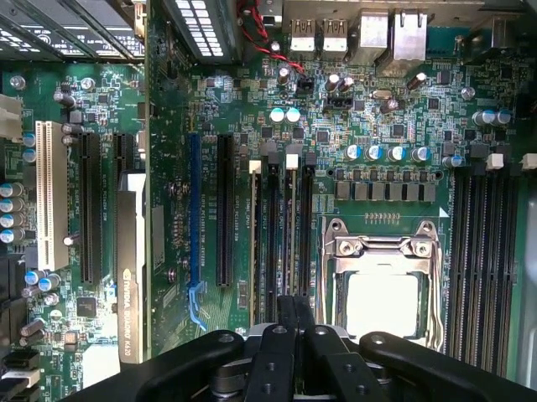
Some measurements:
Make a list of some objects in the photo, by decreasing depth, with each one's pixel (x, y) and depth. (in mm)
- green motherboard: [250, 174], 183 mm
- red cable: [257, 17], 166 mm
- green expansion card: [163, 203], 146 mm

